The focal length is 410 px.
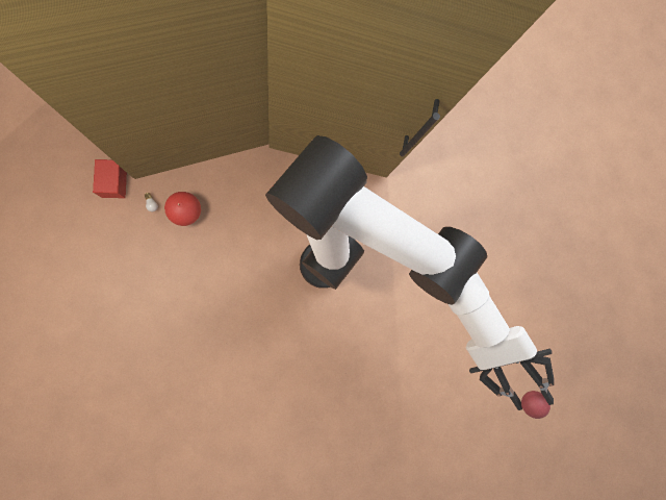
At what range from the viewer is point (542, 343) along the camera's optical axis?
1000mm

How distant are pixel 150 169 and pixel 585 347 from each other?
1095 millimetres

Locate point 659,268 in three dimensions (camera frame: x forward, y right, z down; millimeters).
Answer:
(1071, 844, 47)

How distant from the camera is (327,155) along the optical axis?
0.45 m

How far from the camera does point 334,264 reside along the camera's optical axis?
707mm

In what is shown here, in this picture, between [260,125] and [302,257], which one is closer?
[260,125]

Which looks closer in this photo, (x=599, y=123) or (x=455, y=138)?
(x=455, y=138)

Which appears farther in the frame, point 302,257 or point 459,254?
point 302,257

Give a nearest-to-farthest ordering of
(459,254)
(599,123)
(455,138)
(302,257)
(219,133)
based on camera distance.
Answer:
(459,254), (219,133), (302,257), (455,138), (599,123)

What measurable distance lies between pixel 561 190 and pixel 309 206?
87.1 centimetres

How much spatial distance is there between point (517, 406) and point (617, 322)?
54.1cm

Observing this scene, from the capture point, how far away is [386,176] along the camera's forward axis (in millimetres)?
979

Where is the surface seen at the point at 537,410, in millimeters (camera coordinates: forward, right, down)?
(659, 325, 256)

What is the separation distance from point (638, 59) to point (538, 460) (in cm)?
108.8

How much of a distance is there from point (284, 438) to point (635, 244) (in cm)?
99.4

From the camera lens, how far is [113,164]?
0.86 meters

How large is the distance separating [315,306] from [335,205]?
1.662 ft

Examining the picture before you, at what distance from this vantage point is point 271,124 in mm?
823

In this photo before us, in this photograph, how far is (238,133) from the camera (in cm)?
84.7

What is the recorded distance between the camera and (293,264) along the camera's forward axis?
36.79 inches

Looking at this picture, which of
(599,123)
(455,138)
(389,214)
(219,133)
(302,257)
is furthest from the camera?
(599,123)

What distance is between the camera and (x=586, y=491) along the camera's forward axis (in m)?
0.97

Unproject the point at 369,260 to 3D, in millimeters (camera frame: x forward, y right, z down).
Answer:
(961, 86, 25)
